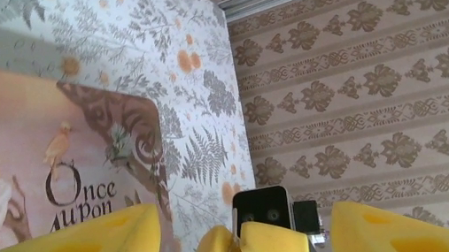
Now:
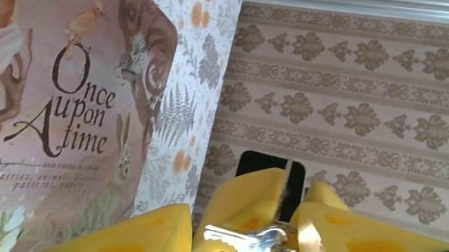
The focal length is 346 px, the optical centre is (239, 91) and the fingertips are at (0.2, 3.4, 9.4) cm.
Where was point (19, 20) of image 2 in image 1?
[1, 175]
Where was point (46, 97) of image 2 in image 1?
[51, 217]
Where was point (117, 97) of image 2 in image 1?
[117, 184]
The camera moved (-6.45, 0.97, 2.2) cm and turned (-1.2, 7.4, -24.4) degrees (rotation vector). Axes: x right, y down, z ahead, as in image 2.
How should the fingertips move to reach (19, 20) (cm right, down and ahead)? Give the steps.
Match in image 1: (1, 175)
Lens distortion: small
With the camera's turn undone = (1, 175) rotated by (1.2, -7.4, 24.4) degrees = (-84, 49)
Shift in x = -84 − 19 = -103 px
Pixels from centre = -84 − 239 = -323 px
Depth = (focal length × move right − pixels from centre × move ahead) ÷ shift = (346 × (-6.45) − (-323) × 2.2) ÷ (-103) = (-2231.7 − (-710.6)) ÷ (-103) = -1521.1 ÷ (-103) = 14.8 cm
Right of the camera = (x − centre x) × depth ÷ focal length = (19 − 239) × 14.8 ÷ 346 = -9.4 cm
Down from the camera = (y − centre y) × depth ÷ focal length = (20 − 91) × 14.8 ÷ 346 = -3.0 cm
From the fingertips = (right, down, depth) − fingertips = (-9.4, -3.0, 14.8) − (0.2, 3.4, 9.4) = (-9.6, -6.4, 5.4) cm
Between the fingers? no
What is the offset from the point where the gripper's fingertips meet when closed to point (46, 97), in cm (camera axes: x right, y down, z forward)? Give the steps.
Match in image 1: (51, 217)
Lens distortion: small
With the camera's turn undone = (51, 217) rotated by (1.2, -7.4, 24.4) degrees = (-48, 114)
Shift in x = -48 − 46 = -94 px
Pixels from centre = -48 − 239 = -287 px
Depth = (focal length × move right − pixels from centre × move ahead) ÷ shift = (346 × (-6.45) − (-287) × 2.2) ÷ (-94) = (-2231.7 − (-631.4)) ÷ (-94) = -1600.3 ÷ (-94) = 17.0 cm
Right of the camera = (x − centre x) × depth ÷ focal length = (46 − 239) × 17.0 ÷ 346 = -9.5 cm
Down from the camera = (y − centre y) × depth ÷ focal length = (97 − 91) × 17.0 ÷ 346 = 0.3 cm
From the fingertips = (right, down, depth) − fingertips = (-9.5, 0.3, 17.0) − (0.2, 3.4, 9.4) = (-9.7, -3.1, 7.6) cm
Between the fingers? no
